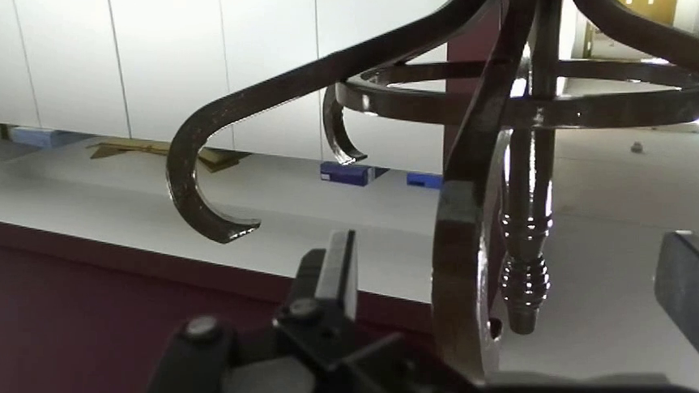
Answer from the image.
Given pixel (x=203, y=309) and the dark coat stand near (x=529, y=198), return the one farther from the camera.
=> Pixel (x=203, y=309)
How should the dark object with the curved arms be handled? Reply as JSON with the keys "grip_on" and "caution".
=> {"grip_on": "the straight central post", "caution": "move slowly so the curved arms and ring don't catch on the gripper or nearby things"}
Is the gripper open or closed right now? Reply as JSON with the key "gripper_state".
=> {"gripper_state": "open"}
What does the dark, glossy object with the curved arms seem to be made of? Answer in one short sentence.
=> It looks like dark, polished or varnished wood.
